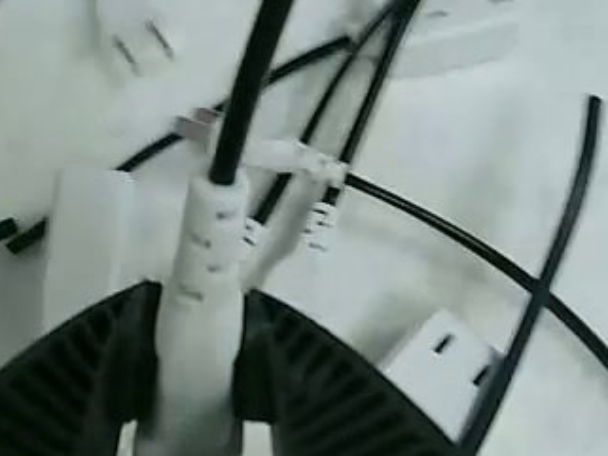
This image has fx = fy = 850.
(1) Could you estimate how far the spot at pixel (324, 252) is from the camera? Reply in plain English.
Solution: Looks like 263 millimetres.
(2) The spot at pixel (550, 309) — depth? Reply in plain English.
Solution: Somewhere near 253 millimetres.
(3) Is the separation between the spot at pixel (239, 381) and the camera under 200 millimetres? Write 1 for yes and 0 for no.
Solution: 1
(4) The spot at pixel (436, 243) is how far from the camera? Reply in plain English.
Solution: That's 267 millimetres.
